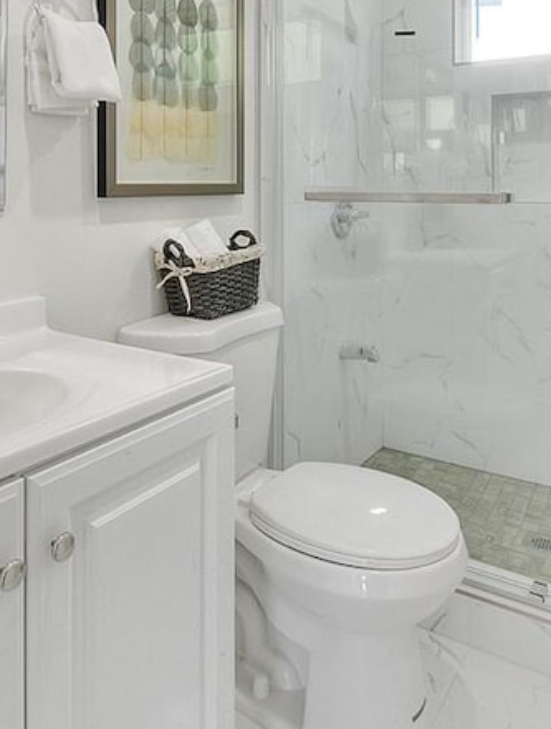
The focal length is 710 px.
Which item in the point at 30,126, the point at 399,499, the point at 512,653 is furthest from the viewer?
the point at 512,653

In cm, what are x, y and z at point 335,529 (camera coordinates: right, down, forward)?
(11, 32, 146)

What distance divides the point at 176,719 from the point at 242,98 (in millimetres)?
1477

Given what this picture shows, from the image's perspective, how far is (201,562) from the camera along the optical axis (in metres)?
1.06

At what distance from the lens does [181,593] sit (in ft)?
3.36

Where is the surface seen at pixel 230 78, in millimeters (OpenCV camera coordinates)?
(-121, -768, 1817)

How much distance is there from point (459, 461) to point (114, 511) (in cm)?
153

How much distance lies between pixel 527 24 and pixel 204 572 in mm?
1578

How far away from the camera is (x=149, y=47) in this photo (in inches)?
59.8

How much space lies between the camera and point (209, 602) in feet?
3.56

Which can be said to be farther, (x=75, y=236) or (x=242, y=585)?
(x=242, y=585)

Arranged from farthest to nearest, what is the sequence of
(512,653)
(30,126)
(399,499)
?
(512,653) → (399,499) → (30,126)

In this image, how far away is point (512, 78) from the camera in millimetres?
1848

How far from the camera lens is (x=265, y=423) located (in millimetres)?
1779

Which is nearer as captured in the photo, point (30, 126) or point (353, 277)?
point (30, 126)

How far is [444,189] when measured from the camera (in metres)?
2.01

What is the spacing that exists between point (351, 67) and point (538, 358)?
1.00 metres

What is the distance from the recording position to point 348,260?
218cm

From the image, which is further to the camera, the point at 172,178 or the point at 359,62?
the point at 359,62

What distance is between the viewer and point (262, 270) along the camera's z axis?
2023 mm

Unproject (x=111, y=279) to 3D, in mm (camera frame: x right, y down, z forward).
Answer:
(-357, -188, 1503)

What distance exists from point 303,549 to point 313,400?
824 millimetres

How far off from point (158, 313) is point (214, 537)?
0.69 m
